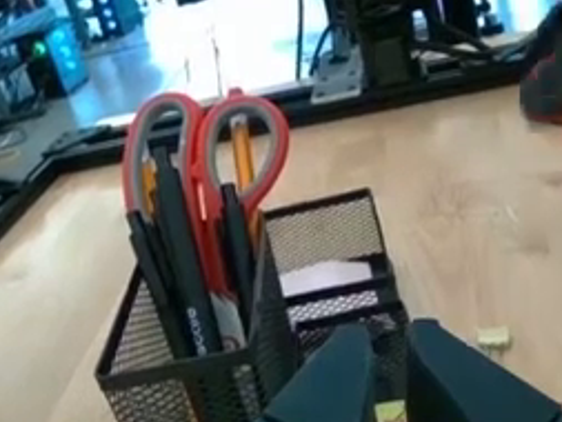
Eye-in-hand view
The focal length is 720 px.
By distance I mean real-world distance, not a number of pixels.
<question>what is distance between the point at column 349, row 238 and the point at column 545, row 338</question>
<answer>5.1 in</answer>
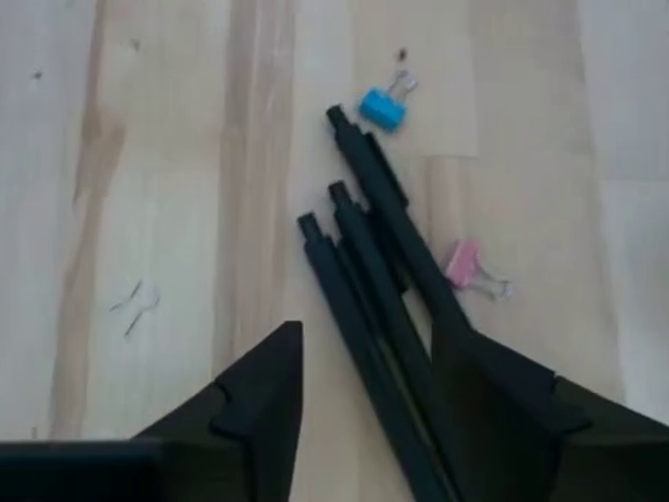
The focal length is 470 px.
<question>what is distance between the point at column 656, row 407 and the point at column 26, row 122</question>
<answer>9.2 in</answer>
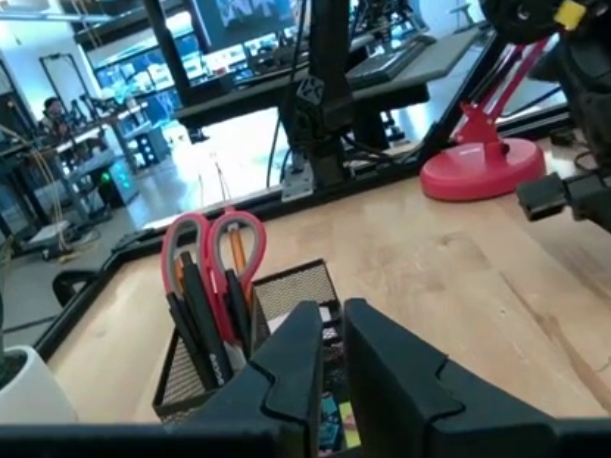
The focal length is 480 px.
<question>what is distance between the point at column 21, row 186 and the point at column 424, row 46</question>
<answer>141.4 in</answer>
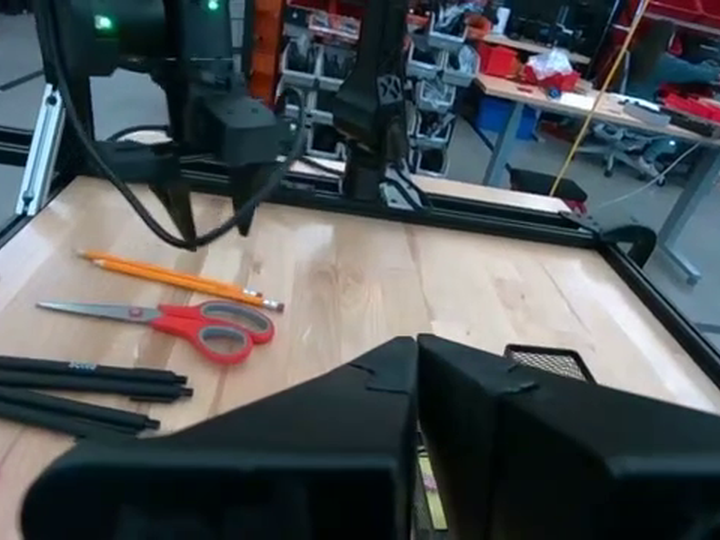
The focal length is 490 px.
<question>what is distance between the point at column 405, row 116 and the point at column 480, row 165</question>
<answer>100.7 in</answer>
